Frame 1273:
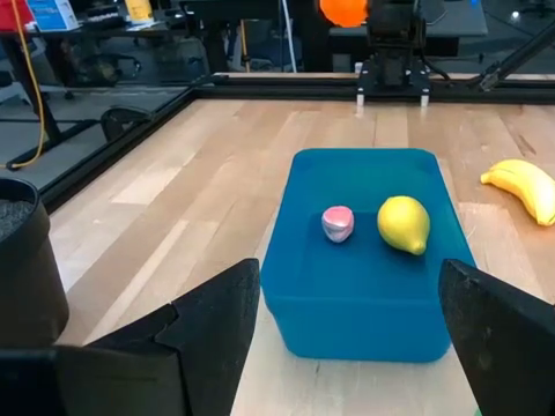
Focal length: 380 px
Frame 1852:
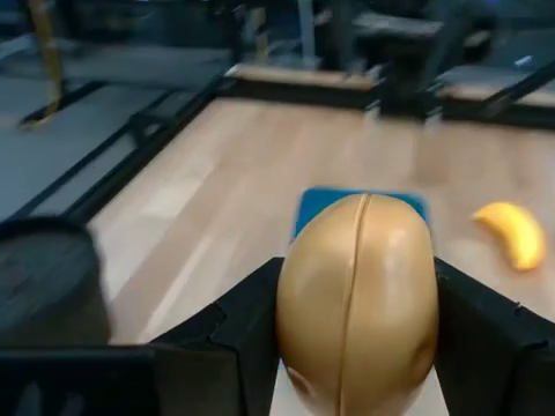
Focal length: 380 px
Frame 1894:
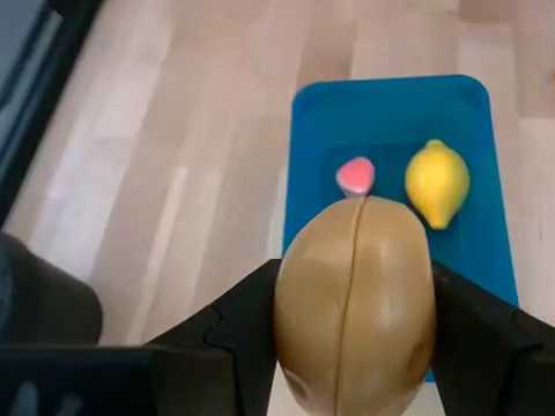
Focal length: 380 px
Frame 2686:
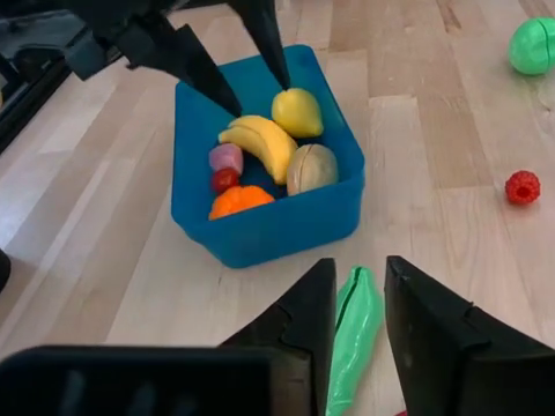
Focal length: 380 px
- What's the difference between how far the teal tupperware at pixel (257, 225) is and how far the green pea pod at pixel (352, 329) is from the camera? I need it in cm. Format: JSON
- {"value_cm": 3.8}
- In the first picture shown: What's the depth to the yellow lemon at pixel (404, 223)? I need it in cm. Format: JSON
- {"value_cm": 29.4}
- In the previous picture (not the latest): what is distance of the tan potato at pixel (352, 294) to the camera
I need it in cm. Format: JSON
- {"value_cm": 7.5}
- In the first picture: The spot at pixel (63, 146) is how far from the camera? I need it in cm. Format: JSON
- {"value_cm": 287.6}
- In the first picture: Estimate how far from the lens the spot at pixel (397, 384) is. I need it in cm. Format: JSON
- {"value_cm": 22.2}
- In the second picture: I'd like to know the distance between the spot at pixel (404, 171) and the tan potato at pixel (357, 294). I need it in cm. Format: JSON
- {"value_cm": 49.2}
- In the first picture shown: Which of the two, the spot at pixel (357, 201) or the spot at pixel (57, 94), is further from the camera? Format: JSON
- {"value": "spot at pixel (57, 94)"}
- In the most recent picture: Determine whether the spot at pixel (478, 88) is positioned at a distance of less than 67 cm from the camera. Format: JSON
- {"value": true}
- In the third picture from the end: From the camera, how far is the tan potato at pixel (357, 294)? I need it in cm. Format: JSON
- {"value_cm": 7.2}
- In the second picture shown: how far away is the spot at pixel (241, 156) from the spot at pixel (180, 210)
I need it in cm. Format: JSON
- {"value_cm": 14.1}
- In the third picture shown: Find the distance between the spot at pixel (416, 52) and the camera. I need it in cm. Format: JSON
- {"value_cm": 32.7}
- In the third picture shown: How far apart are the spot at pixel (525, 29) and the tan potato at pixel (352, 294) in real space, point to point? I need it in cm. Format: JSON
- {"value_cm": 35.9}
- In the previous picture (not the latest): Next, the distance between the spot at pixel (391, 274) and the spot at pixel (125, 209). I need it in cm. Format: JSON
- {"value_cm": 30.0}
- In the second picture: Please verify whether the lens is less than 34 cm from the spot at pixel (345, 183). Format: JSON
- {"value": false}
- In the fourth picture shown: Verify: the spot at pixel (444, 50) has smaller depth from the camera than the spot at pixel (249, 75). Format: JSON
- {"value": false}
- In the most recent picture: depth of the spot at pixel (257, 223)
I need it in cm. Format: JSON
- {"value_cm": 23.7}
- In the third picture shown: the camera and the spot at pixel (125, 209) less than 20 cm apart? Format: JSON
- {"value": false}
